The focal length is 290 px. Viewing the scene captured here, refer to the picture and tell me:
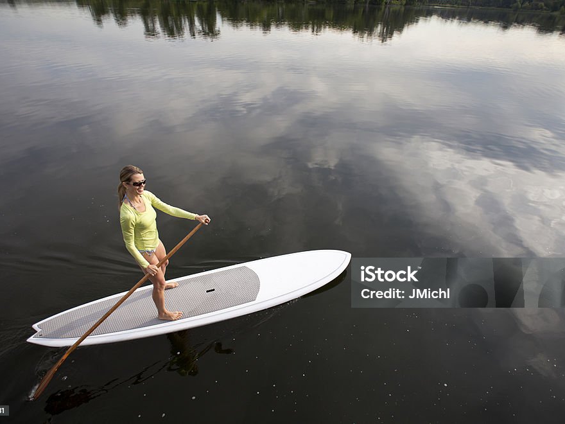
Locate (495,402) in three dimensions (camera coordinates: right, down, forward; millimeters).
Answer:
(3285, 2926, 4338)

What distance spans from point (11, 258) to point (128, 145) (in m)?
6.12

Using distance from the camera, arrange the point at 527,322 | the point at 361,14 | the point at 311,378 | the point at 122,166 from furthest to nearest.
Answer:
the point at 361,14 → the point at 122,166 → the point at 527,322 → the point at 311,378

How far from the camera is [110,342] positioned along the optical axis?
189 inches

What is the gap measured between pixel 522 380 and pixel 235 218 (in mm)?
6583

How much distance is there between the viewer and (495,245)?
6.99 m

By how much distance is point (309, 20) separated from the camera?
5044 cm

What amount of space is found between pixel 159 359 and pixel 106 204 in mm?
5100

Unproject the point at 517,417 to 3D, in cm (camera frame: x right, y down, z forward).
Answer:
(348, 304, 417)

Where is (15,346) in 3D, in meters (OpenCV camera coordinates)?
(-4.34, 2.19, 4.72)

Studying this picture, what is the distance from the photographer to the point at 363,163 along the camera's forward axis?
10.4 meters

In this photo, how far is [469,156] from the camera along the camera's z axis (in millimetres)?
10941

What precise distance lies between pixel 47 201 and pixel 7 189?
4.67 feet

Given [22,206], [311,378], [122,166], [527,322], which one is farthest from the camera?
[122,166]

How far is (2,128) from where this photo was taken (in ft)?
39.3

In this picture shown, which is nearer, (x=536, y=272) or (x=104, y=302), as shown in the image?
(x=104, y=302)

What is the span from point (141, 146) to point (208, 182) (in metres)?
4.09

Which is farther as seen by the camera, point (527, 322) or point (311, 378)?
point (527, 322)

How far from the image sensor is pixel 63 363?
4598 mm

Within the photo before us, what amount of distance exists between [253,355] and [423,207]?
6.27m

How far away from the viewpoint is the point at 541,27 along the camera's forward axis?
55615 mm

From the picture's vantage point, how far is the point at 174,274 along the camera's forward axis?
244 inches

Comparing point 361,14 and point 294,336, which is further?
point 361,14
